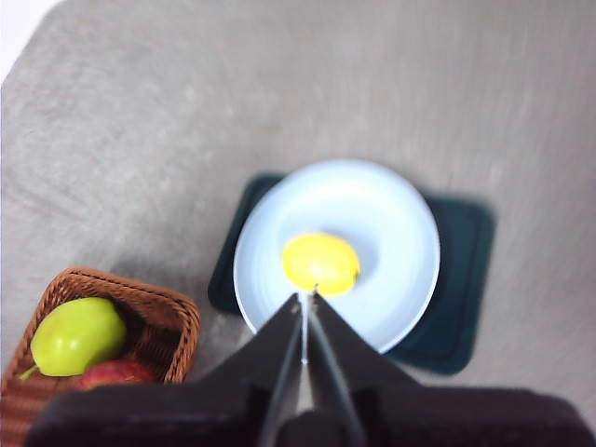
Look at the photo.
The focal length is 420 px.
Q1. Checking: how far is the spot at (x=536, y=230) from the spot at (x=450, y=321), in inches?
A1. 4.4 inches

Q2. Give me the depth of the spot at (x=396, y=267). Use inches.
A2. 15.4 inches

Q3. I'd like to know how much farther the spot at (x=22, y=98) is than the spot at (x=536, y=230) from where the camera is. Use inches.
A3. 13.2 inches

